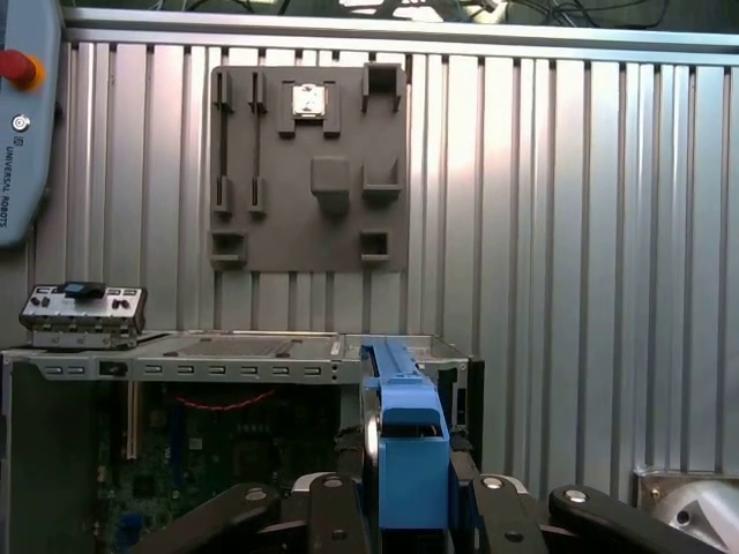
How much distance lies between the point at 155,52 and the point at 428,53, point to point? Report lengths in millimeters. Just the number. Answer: 293
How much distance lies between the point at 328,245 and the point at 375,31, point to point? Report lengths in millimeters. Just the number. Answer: 238
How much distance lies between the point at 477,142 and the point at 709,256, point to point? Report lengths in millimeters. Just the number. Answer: 288
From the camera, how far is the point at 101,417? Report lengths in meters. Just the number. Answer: 0.462
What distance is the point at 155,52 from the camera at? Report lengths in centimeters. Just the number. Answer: 48.2
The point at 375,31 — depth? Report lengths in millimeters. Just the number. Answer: 492
